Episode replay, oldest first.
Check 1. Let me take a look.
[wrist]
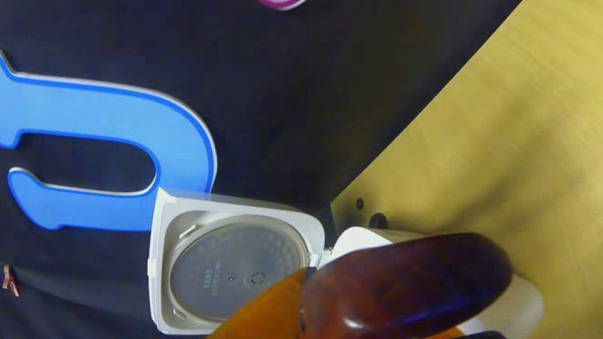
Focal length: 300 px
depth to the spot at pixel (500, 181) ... 35.9 centimeters.
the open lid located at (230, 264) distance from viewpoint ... 34.5 centimeters.
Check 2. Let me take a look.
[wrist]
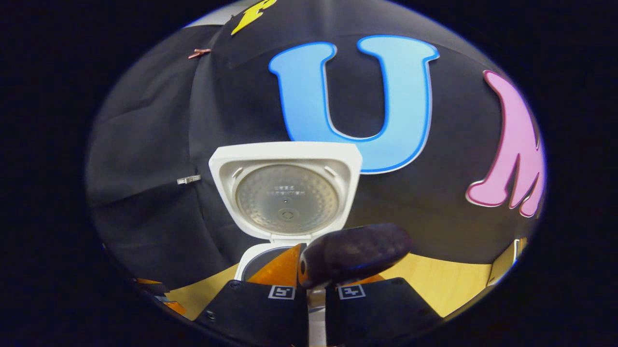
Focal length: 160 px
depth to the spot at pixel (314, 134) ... 29.7 centimeters.
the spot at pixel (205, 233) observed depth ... 59.1 centimeters.
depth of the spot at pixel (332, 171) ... 23.1 centimeters.
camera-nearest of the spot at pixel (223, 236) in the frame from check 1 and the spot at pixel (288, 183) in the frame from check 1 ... The spot at pixel (223, 236) in the frame from check 1.
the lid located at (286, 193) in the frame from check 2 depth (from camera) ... 25.6 centimeters.
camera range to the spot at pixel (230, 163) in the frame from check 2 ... 21.3 centimeters.
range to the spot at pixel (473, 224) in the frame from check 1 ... 38.9 centimeters.
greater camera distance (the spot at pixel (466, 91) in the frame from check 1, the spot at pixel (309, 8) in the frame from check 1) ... The spot at pixel (466, 91) in the frame from check 1.
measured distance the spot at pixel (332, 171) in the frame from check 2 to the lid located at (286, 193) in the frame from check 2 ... 8.7 centimeters.
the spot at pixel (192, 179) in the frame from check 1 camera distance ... 35.3 centimeters.
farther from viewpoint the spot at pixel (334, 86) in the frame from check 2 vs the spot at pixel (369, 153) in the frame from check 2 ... The spot at pixel (369, 153) in the frame from check 2.
